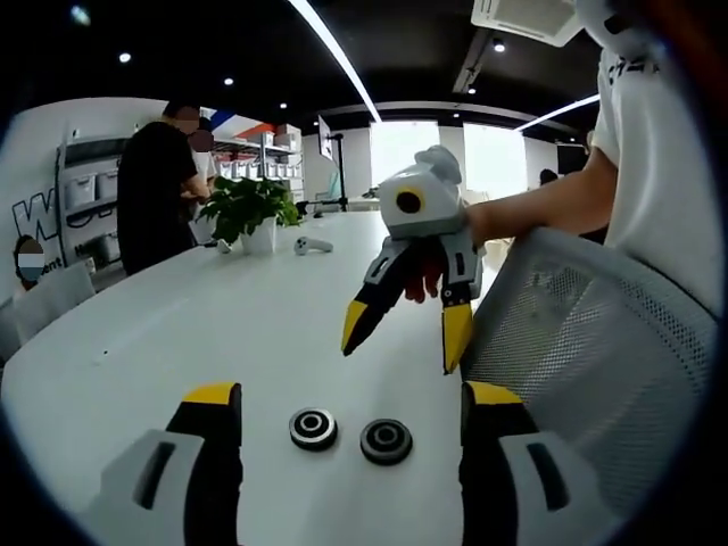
> Is point 414,394 or is the potted plant at 245,211 the farther one from the camera?
potted plant at 245,211
> Estimate depth: point 427,304. Answer in inches. No need to be exact. Number only.
17
> Work out how far point 395,203 is from the camera's viewpoint. Answer in inches. No need to be exact. Number only.
8
> Which object, point 305,470 or point 196,304, has more distance to the camera?
point 196,304
